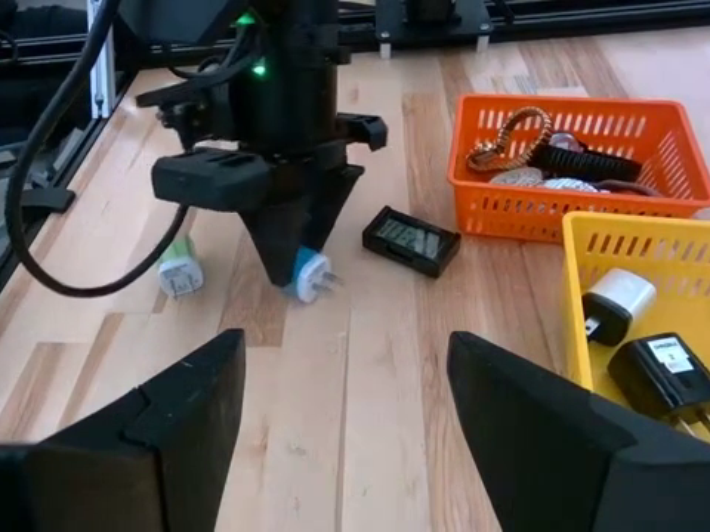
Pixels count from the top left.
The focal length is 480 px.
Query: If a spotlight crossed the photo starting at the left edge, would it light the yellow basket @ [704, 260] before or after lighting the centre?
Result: after
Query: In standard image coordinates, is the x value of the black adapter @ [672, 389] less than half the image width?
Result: no
